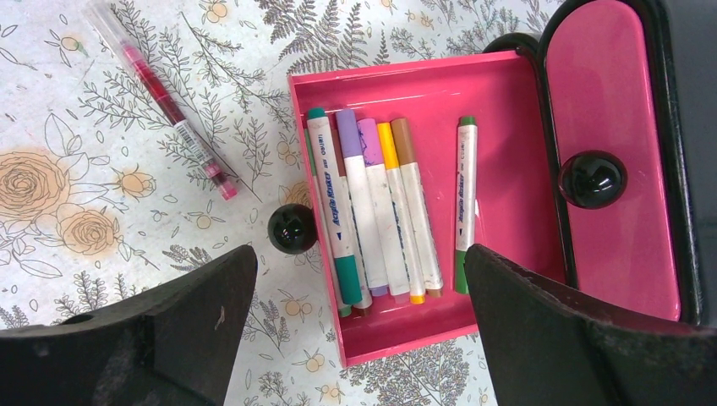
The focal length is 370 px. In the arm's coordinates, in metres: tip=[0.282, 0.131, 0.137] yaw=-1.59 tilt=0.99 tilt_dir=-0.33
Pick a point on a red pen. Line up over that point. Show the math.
Red pen: at (165, 97)
Spot straight below the gripper: (318, 245)
Error right in the image ≈ -0.081 m
Error up in the image ≈ 0.093 m
Image right, in the arm's axes = (cos(yaw), sin(yaw)) = (cos(-1.59), sin(-1.59)) = (-0.019, -1.000)
Image up, in the arm's axes = (-sin(yaw), cos(yaw)) = (1.000, -0.019)
Move = error right × image right + error up × image up = -0.081 × (-0.019, -1.000) + 0.093 × (1.000, -0.019) = (0.095, 0.079) m
New position = tip + move = (0.282, 0.131) + (0.095, 0.079) = (0.377, 0.210) m
Length of the move = √(0.095² + 0.079²) = 0.124 m
Already lined up (within 0.02 m)? 0.124 ≥ 0.02, so no
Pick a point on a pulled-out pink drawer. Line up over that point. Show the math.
Pulled-out pink drawer: at (507, 93)
Spot straight below the gripper: (318, 245)
Error right in the image ≈ 0.136 m
Error up in the image ≈ 0.102 m
Image right, in the arm's axes = (cos(yaw), sin(yaw)) = (cos(-1.59), sin(-1.59)) = (-0.019, -1.000)
Image up, in the arm's axes = (-sin(yaw), cos(yaw)) = (1.000, -0.019)
Move = error right × image right + error up × image up = 0.136 × (-0.019, -1.000) + 0.102 × (1.000, -0.019) = (0.099, -0.138) m
New position = tip + move = (0.282, 0.131) + (0.099, -0.138) = (0.381, -0.007) m
Length of the move = √(0.099² + (-0.138)²) = 0.170 m
Already lined up (within 0.02 m)? 0.170 ≥ 0.02, so no
